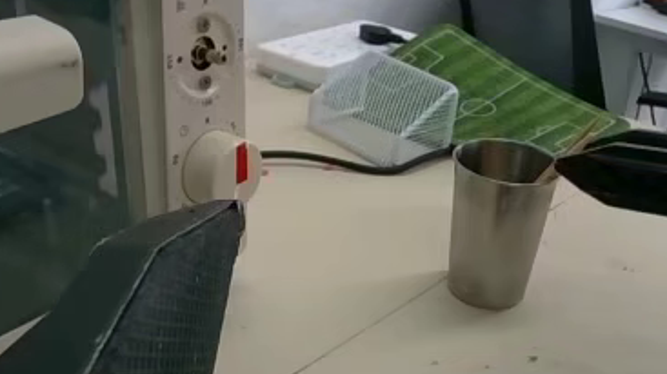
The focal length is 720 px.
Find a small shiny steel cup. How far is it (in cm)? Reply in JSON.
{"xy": [500, 202], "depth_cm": 38.6}
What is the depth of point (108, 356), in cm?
6.2
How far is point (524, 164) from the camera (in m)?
0.43
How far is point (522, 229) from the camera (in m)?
0.40
